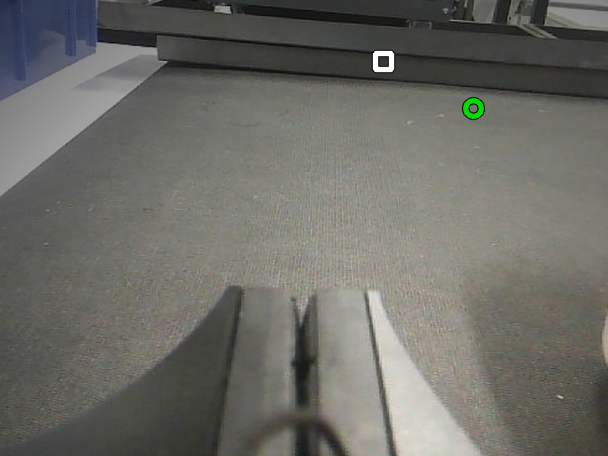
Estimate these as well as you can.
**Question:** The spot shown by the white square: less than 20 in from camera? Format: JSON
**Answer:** {"value": false}

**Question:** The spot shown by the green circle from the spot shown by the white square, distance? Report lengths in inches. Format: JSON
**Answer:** {"value_in": 6.4}

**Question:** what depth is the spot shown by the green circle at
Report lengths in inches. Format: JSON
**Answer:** {"value_in": 33.0}

